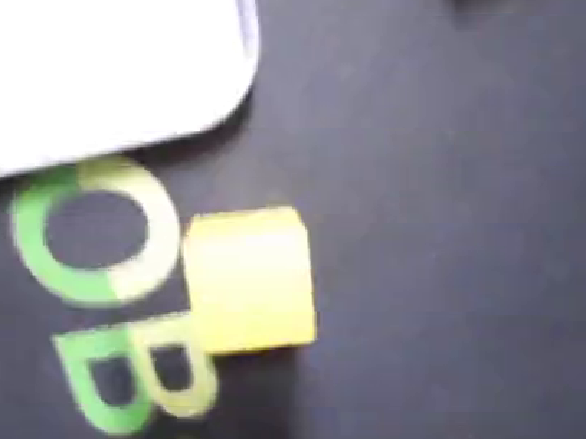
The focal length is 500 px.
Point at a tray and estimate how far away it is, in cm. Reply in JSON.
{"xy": [46, 53], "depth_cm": 9.4}
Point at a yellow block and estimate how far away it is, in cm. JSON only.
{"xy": [246, 282], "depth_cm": 9.1}
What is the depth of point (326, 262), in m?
0.112
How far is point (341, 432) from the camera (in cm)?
13.0
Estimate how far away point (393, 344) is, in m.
0.120
